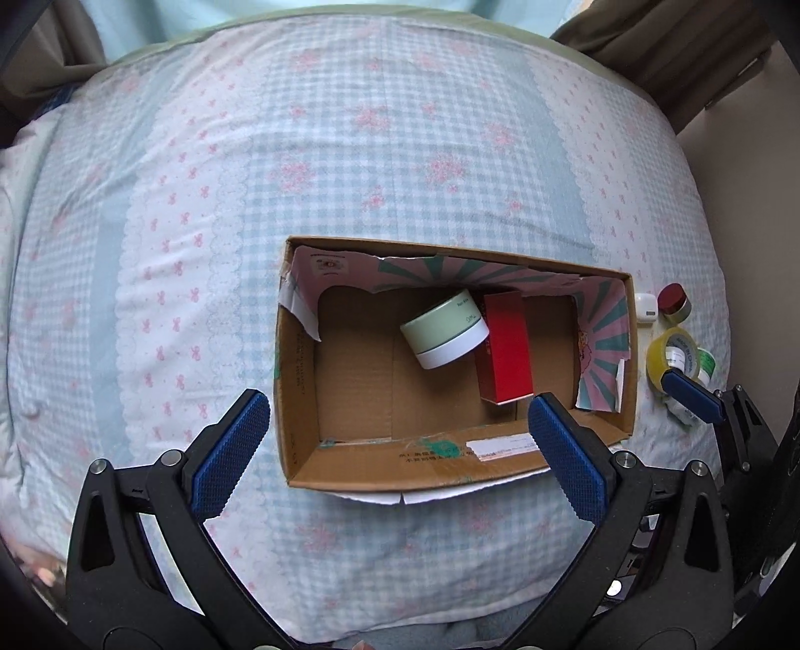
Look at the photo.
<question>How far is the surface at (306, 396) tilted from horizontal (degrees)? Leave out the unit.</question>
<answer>84</answer>
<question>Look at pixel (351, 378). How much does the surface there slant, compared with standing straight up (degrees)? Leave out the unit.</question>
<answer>87</answer>
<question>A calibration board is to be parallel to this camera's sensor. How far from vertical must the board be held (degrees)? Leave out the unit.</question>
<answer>81</answer>
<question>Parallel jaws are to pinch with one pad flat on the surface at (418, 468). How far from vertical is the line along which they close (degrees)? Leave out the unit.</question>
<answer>82</answer>
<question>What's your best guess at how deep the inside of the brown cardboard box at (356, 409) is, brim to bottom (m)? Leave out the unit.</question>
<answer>0.095</answer>
